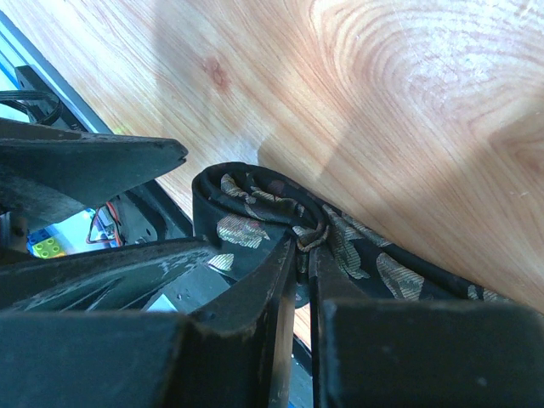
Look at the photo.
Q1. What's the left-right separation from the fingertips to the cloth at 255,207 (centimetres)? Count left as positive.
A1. 1.9

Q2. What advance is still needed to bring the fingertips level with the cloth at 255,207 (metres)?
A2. 0.008

